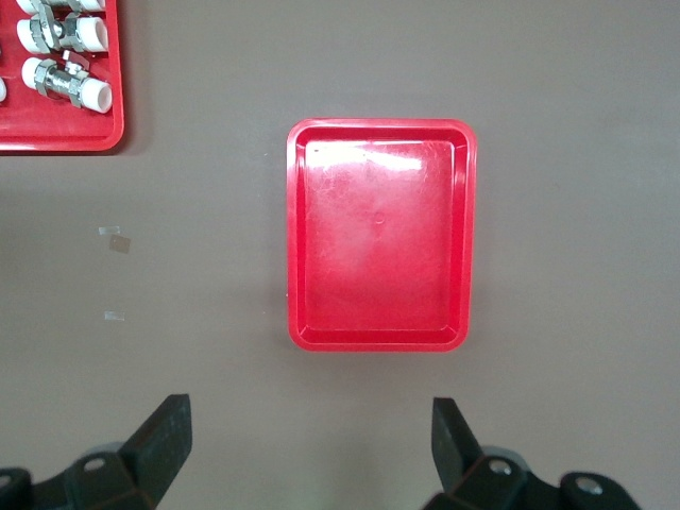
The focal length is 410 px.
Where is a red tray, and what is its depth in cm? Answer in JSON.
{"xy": [380, 188], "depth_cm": 60.0}
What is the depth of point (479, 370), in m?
0.635
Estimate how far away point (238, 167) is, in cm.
59.8
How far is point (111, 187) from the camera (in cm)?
60.2
